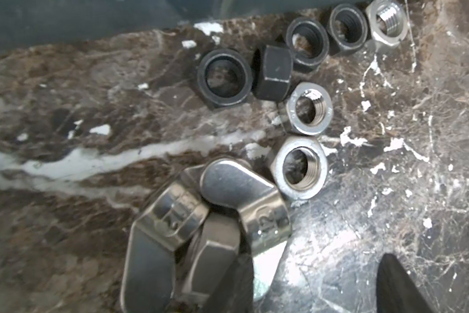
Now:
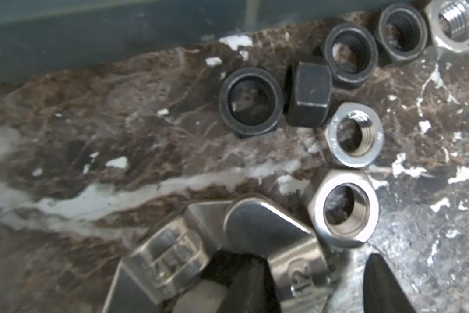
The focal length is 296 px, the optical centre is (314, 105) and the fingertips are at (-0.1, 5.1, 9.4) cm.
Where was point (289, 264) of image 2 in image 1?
[256, 211]
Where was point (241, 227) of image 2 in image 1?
[215, 183]
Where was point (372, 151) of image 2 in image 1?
[324, 122]
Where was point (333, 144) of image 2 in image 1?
[292, 114]
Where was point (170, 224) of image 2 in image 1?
[170, 186]
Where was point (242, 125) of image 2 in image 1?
[217, 97]
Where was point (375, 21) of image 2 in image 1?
[326, 17]
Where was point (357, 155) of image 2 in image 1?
[312, 125]
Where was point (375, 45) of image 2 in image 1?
[327, 37]
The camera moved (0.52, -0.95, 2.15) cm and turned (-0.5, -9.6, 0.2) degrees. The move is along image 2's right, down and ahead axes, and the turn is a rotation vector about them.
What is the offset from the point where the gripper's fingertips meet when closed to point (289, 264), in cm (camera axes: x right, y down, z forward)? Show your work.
Same point in image 1: (256, 211)
Lens distortion: small
Corrected for the turn = (256, 211) rotated by (0.5, 9.6, -0.2) degrees = (307, 206)
Shift in y = 206 - 264 = -58 px
Pixels from centre = 206 - 105 = 101 px
Depth = (focal length · move down - pixels from centre · move ahead) / shift = (296 · (-0.95) - 101 · 2.15) / (-58) = (-281.2 - 217.15) / (-58) = -498.35 / (-58) = 8.6 cm
Right of the camera ≈ -0.7 cm
Down from the camera ≈ 4.3 cm
Offset = (right, down, depth) - fingertips = (-0.7, 4.3, 8.6) - (-0.1, 5.1, 9.4) = (-0.6, -0.8, -0.8) cm
Between the fingers? maybe
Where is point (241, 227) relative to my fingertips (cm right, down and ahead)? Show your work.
Same point in image 1: (215, 183)
Lens distortion: small
Corrected for the turn = (215, 183) rotated by (0.5, 9.6, -0.2) degrees = (268, 177)
Shift in y = 177 - 227 = -50 px
Pixels from centre = 177 - 105 = 72 px
Depth = (focal length · move down - pixels from centre · move ahead) / shift = (296 · (-0.95) - 72 · 2.15) / (-50) = (-281.2 - 154.8) / (-50) = -436 / (-50) = 8.7 cm
Right of the camera ≈ -2.1 cm
Down from the camera ≈ 3.4 cm
Offset = (right, down, depth) - fingertips = (-2.1, 3.4, 8.7) - (-0.1, 5.1, 9.4) = (-2.0, -1.7, -0.7) cm
Between the fingers? no
